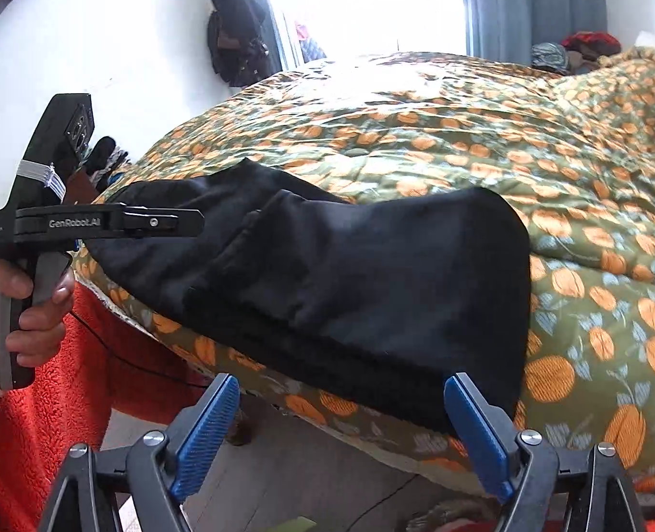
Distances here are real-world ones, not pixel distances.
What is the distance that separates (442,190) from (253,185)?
232 millimetres

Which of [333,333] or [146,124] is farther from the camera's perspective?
[146,124]

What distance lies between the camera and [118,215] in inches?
5.29

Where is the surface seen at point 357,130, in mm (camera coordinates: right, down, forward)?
(53, -254, 512)

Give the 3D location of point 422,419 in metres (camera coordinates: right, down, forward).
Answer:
(0.055, 0.088, 0.148)

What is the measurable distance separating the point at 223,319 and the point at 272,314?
55mm

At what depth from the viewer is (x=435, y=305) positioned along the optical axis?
0.170m

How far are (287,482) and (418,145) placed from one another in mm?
713

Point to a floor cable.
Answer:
[364, 513]

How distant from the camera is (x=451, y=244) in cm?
19.1

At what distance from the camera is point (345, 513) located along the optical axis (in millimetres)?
449

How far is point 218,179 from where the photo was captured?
1.370ft

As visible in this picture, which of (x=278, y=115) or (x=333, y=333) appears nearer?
(x=333, y=333)

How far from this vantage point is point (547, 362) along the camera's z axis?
15.3cm

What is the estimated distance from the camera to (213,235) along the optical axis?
0.322m

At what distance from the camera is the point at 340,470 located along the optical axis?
20.55 inches

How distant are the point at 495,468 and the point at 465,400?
0.030m

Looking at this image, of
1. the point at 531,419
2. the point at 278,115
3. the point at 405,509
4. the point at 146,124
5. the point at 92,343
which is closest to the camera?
the point at 531,419
